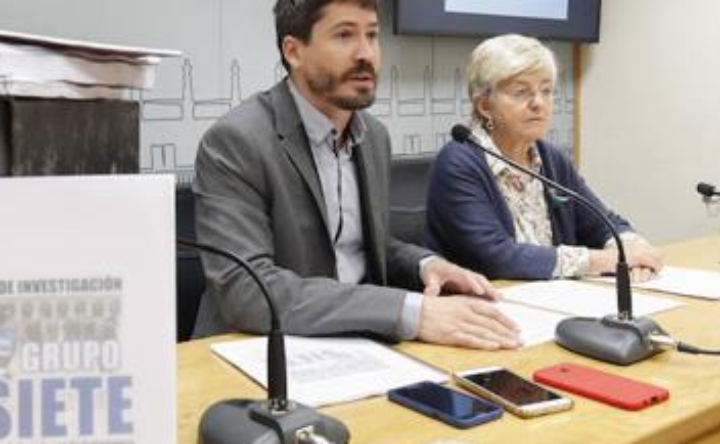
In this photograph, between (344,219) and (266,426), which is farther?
(344,219)

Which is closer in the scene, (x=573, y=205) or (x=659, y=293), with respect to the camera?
(x=659, y=293)

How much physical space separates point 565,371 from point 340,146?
32.9 inches

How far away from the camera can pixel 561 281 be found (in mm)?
1661

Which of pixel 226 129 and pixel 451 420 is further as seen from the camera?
pixel 226 129

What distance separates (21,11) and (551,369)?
186 cm

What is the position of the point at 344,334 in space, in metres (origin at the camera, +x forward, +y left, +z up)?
(1.20, 0.02, -0.16)

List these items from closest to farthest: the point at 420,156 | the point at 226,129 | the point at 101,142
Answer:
the point at 101,142 → the point at 226,129 → the point at 420,156

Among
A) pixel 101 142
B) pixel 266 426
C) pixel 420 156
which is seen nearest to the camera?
pixel 101 142

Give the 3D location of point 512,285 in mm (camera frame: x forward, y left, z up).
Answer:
(1635, -300, -123)

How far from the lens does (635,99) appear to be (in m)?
3.64

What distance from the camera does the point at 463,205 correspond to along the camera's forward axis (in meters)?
1.92

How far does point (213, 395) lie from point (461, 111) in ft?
8.65

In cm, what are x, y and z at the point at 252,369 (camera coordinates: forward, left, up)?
(105, 14, -19)

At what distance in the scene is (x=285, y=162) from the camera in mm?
1526

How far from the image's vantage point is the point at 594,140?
3836mm

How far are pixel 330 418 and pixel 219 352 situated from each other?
36 centimetres

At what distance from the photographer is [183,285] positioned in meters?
1.65

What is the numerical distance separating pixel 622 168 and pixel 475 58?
186 cm

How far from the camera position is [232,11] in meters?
2.68

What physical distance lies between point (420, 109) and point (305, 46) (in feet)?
5.38

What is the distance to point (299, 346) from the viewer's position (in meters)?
1.14

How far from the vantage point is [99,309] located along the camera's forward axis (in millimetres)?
495
